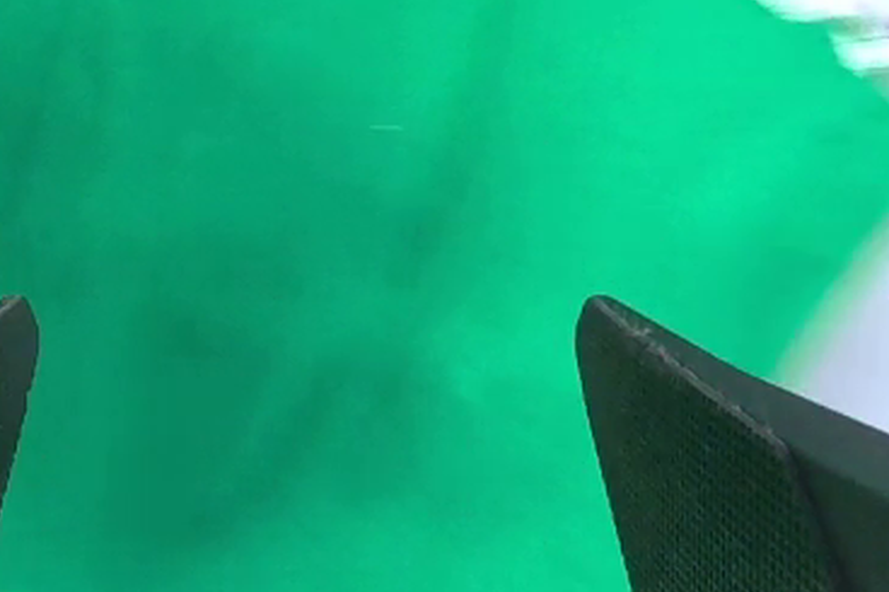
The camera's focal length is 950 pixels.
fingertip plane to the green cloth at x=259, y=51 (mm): 79
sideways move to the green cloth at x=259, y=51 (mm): left 11
